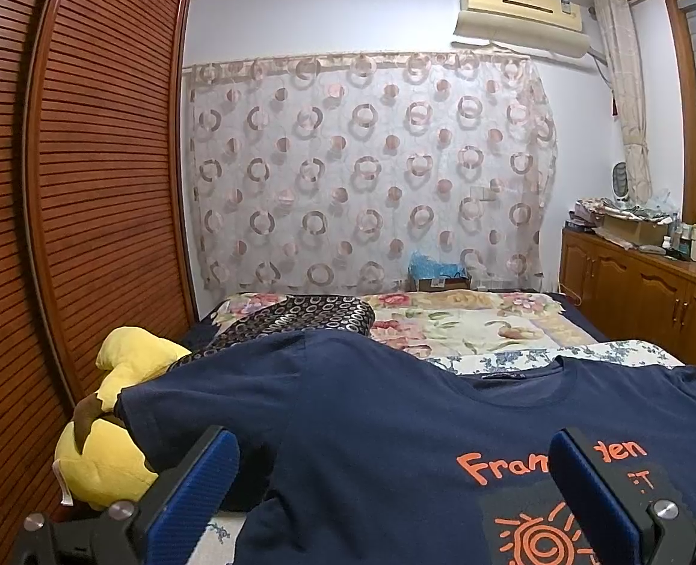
Input: Which is further off, the spot at pixel (543, 243) or the spot at pixel (601, 507)? Tell me briefly.
Output: The more distant is the spot at pixel (543, 243).
Input: What is the true 3D distance from the spot at pixel (322, 155) to the spot at pixel (147, 478)? Tell me briefly.
Output: Best guess: 1.96 m.
Input: Tell me the distance between the spot at pixel (252, 253) and the spot at pixel (543, 243). Tell me briefly.
Output: The distance is about 1.85 m.
Input: How far are the spot at pixel (289, 68) and the spot at pixel (601, 507) from each other? Tell me briefly.
Output: Approximately 2.37 m.
Input: From the camera, how far is the spot at pixel (252, 253)? Tell me briefly.
Output: I'd say 2.24 m.
Input: What depth would a depth sensor at the camera report for the spot at pixel (289, 68)? Tell me briefly.
Output: It's 1.96 m away.
